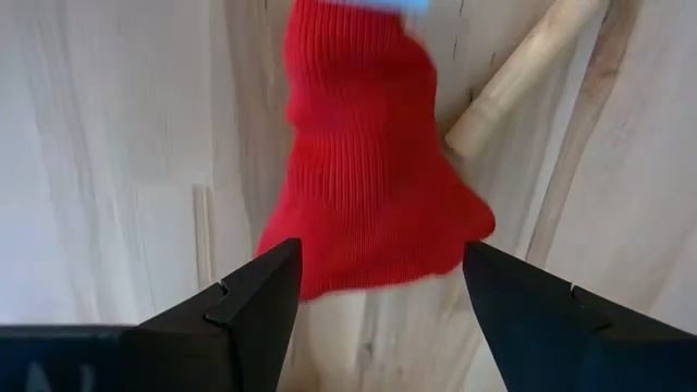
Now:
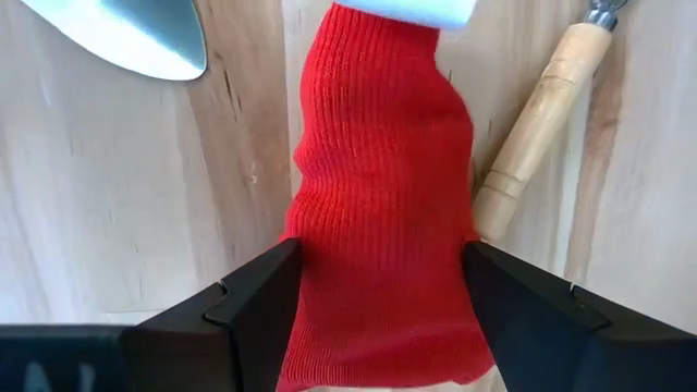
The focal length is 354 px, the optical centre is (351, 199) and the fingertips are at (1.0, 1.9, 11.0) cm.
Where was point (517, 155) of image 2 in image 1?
[505, 85]
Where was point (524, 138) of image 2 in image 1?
[515, 70]
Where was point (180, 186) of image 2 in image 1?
[207, 79]
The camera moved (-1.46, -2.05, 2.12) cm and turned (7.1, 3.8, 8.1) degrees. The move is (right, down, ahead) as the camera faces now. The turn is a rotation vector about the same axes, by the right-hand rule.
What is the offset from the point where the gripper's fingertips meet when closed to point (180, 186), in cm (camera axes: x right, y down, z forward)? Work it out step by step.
Match in image 1: (207, 79)
Lens distortion: small
With the camera's turn undone = (207, 79) rotated by (-7.1, -3.8, -8.1) degrees = (171, 146)
Disparity in y = 146 - 186 = -40 px
Pixels from centre = 146 - 199 = -53 px
Depth = (focal length · move down - pixels from centre · move ahead) / disparity = (354 · (-2.05) - (-53) · 2.12) / (-40) = (-725.7 - (-112.36)) / (-40) = -613.34 / (-40) = 15.3 cm
Right of the camera = (x - centre x) · depth / focal length = (180 - 351) · 15.3 / 354 = -7.4 cm
Down from the camera = (y - centre y) · depth / focal length = (186 - 199) · 15.3 / 354 = -0.6 cm
Offset = (right, down, depth) - fingertips = (-7.4, -0.6, 15.3) - (1.0, 1.9, 11.0) = (-8.4, -2.5, 4.3) cm
Between the fingers? no
